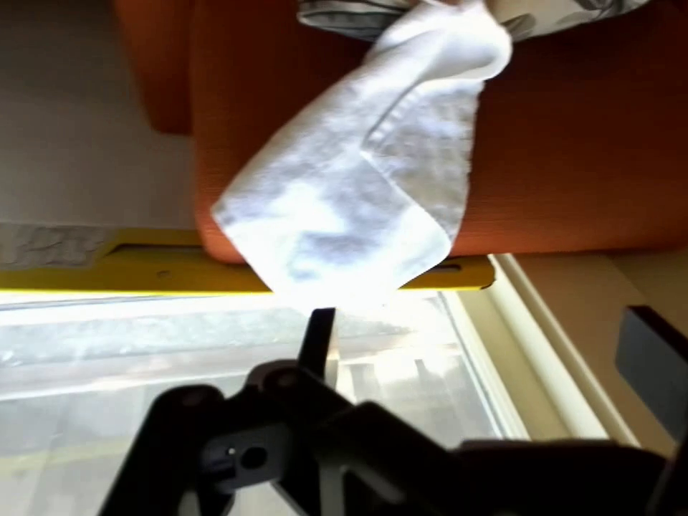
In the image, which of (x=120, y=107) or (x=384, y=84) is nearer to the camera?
(x=384, y=84)

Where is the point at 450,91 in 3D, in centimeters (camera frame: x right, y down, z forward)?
(8.8, -13.8, 43.1)

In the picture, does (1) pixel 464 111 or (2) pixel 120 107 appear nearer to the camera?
(1) pixel 464 111

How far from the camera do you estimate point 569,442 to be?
0.316 ft

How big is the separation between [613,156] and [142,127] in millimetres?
536

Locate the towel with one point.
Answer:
(350, 179)

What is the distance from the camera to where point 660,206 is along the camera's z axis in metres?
0.493

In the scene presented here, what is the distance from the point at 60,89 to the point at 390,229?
0.505 metres

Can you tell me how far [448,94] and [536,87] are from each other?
11.6cm

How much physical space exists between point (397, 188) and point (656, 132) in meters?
0.275

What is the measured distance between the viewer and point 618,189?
484 mm

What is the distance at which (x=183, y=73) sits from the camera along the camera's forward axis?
607 mm

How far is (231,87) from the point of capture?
1.588 ft

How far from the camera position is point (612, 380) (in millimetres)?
408

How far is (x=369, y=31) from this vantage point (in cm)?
41.1

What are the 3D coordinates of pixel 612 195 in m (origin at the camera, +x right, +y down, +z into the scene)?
(0.256, -0.060, 0.484)

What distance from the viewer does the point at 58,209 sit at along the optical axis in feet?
1.811
